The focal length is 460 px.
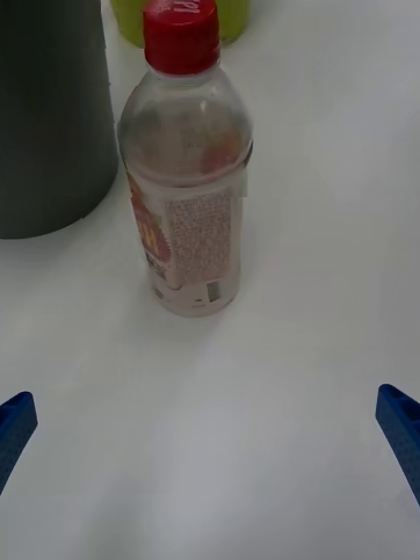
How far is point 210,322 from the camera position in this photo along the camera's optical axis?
0.337 metres

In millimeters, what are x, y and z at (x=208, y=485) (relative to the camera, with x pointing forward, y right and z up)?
(281, -1, -126)

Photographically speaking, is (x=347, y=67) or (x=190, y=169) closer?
(x=190, y=169)

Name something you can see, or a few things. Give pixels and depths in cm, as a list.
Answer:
- gray bin [9, 74]: 25.3 cm
- plastic bottle [186, 158]: 20.8 cm

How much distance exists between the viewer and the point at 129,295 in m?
0.350

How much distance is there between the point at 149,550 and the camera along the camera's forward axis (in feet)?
0.864

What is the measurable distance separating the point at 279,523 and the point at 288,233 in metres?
0.214

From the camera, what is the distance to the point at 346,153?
16.77 inches

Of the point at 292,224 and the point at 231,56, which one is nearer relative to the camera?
the point at 292,224

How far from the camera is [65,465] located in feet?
0.942

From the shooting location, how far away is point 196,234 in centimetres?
25.5

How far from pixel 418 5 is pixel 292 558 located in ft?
2.035

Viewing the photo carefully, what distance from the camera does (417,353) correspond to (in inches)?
12.75

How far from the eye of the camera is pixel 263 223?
0.384 metres

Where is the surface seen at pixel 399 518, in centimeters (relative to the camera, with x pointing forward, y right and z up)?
(27.1, 11.3, -14.2)

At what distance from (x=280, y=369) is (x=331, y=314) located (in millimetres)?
59

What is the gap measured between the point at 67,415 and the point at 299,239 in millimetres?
221

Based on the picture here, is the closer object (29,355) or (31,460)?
(31,460)
